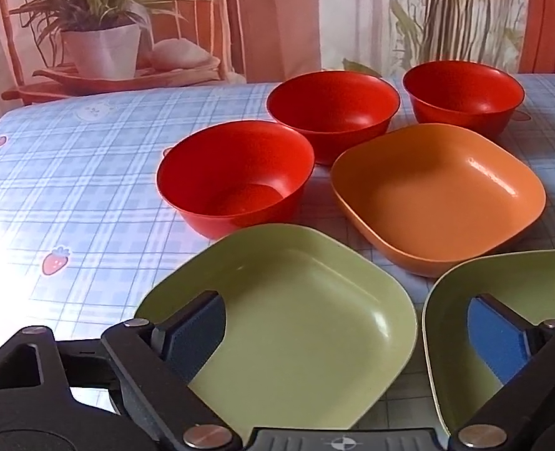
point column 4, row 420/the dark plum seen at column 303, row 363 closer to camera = Dark plum not found
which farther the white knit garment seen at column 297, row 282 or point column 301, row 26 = Can't see any white knit garment
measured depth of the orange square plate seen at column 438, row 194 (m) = 0.34
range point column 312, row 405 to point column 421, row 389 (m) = 0.06
